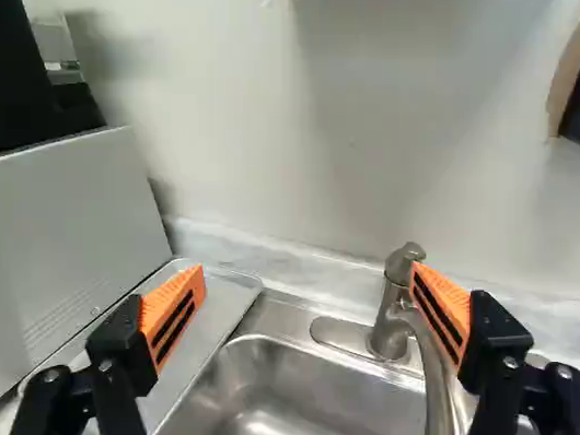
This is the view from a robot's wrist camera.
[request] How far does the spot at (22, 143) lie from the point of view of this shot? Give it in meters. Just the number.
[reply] 0.354
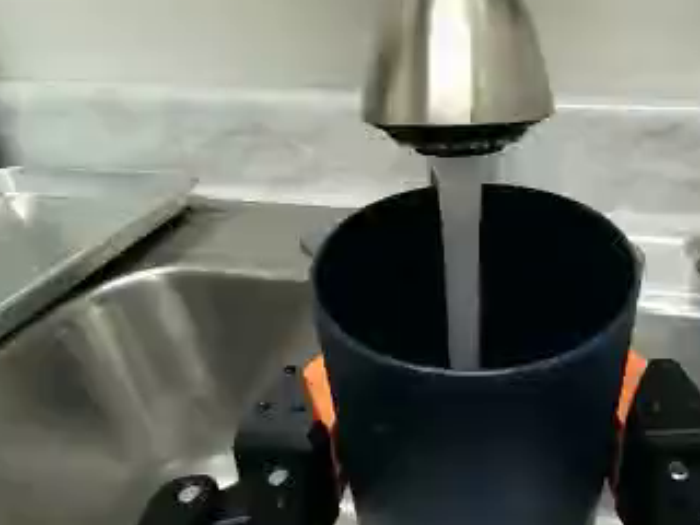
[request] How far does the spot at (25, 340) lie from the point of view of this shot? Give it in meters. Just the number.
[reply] 0.376
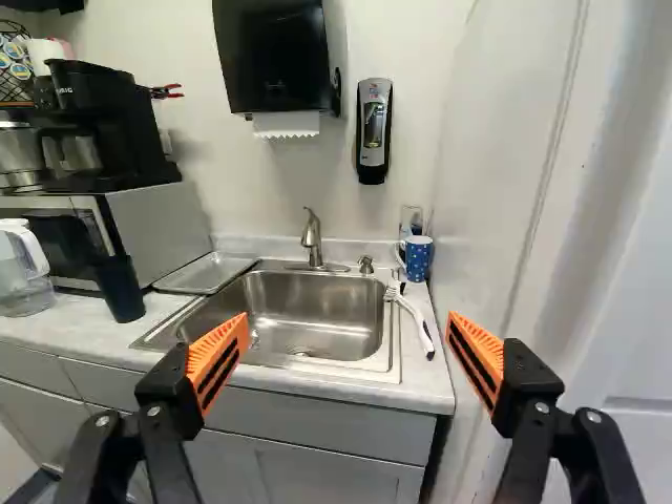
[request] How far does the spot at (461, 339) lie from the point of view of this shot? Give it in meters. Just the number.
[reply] 0.155
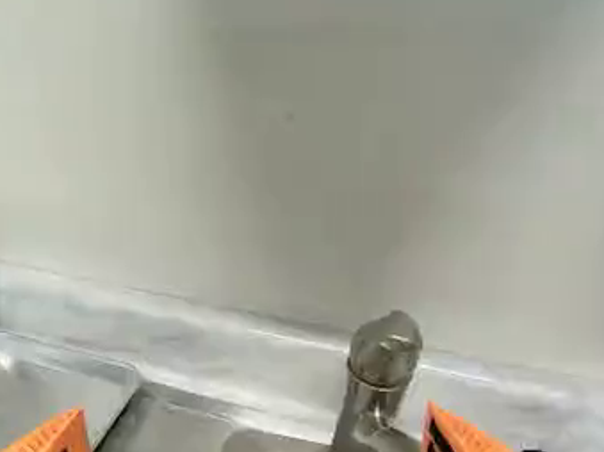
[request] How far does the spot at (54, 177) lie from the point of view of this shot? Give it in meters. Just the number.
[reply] 0.414
